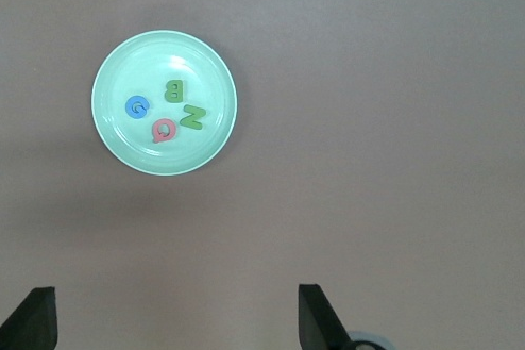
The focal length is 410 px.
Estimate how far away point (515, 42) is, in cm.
56.9
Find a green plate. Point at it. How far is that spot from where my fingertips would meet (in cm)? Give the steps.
Where the fingertips would meet: at (177, 293), depth ≈ 16.4 cm
Green plate: at (192, 62), depth ≈ 57.1 cm
Forward = object depth − fingertip depth = 57.1 − 16.4 = 40.7 cm
Right of the fingertips ≈ -0.5 cm
Down from the fingertips ≈ -17.2 cm
Straight-line distance = √(forward² + right² + down²) = √(40.7² + (-0.5)² + (-17.2)²) = 44.2 cm
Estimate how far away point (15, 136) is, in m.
0.59
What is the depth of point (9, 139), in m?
0.60
